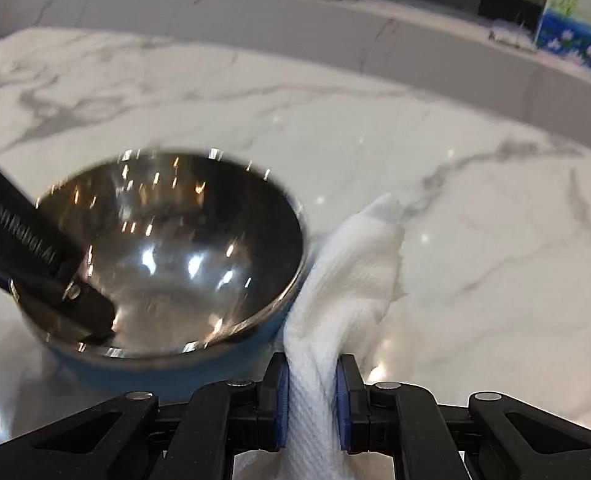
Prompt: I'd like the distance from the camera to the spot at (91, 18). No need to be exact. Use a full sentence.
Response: The camera is separated from the spot at (91, 18) by 1675 millimeters.

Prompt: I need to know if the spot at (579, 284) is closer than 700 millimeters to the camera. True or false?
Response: true

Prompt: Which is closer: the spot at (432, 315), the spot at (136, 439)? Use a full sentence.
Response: Of the spot at (432, 315) and the spot at (136, 439), nearest the camera position is the spot at (136, 439).

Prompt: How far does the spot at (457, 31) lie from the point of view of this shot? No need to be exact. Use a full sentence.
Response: Measured from the camera, the spot at (457, 31) is 1254 millimeters away.

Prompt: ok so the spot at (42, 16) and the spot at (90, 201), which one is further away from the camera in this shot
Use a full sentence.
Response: Of the spot at (42, 16) and the spot at (90, 201), the one sitting further away is the spot at (42, 16).

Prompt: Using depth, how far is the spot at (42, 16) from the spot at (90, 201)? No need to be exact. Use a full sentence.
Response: Going straight from the spot at (42, 16) to the spot at (90, 201) covers 2203 millimeters.

